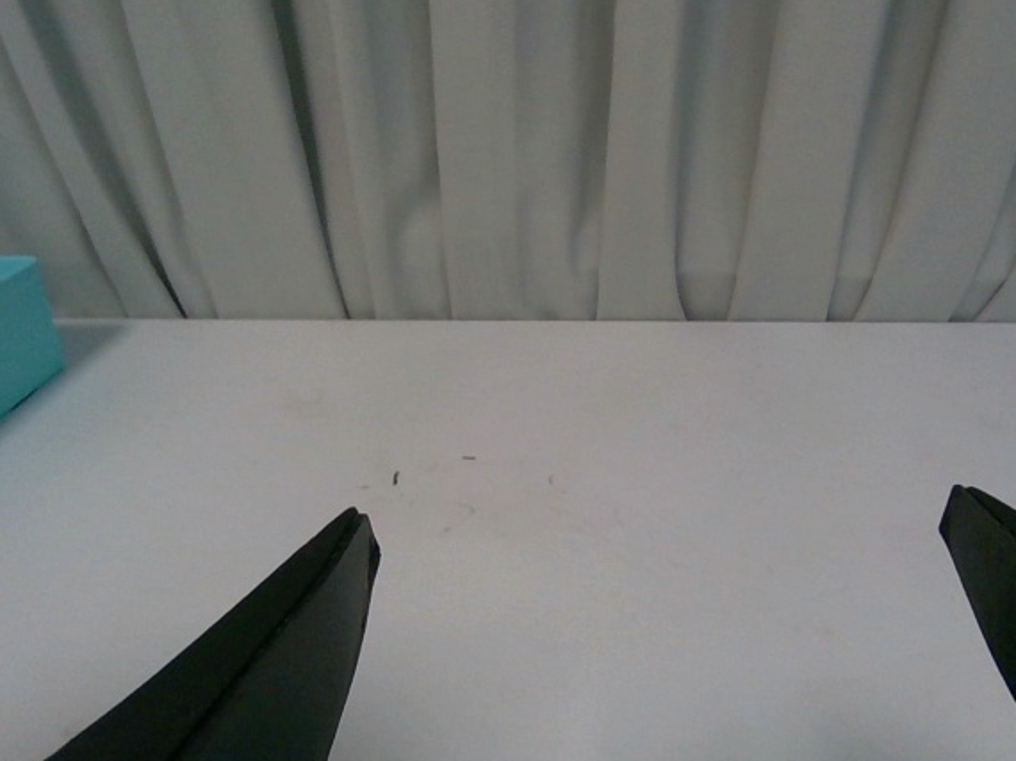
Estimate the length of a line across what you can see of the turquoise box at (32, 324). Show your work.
True span ≈ 11.2 cm
Edge pixels: (32, 259), (32, 392)
Span in pixels = 392 − 259 = 133 px
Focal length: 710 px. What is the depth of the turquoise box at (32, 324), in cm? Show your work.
Depth = focal length × true span ÷ span in pixels = 710 × 11.2 ÷ 133 = 59.8 cm
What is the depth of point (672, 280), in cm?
62.8
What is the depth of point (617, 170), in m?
0.570
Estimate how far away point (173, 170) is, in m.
0.573
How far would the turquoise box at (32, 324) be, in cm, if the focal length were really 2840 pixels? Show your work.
Depth = focal length × true span ÷ span in pixels = 2840 × 11.2 ÷ 133 = 239.2 cm
